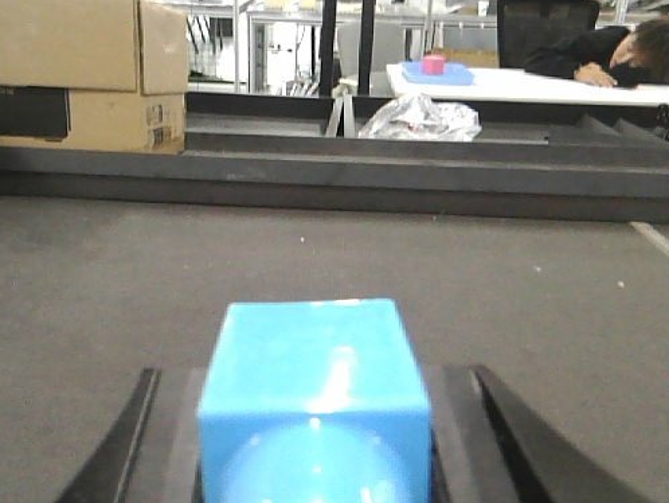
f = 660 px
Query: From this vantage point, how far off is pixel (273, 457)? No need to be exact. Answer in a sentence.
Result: The camera is 8 cm from pixel (273, 457).
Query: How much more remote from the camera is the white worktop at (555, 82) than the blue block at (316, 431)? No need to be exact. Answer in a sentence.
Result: That's about 206 cm.
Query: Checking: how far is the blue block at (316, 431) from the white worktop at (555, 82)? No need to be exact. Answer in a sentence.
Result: I'd say 225 cm.
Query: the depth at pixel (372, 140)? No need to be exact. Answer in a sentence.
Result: It's 112 cm away.
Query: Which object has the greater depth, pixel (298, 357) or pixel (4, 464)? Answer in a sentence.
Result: Pixel (4, 464) sits farther back.
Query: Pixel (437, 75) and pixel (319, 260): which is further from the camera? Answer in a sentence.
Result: Pixel (437, 75) is the farther one.
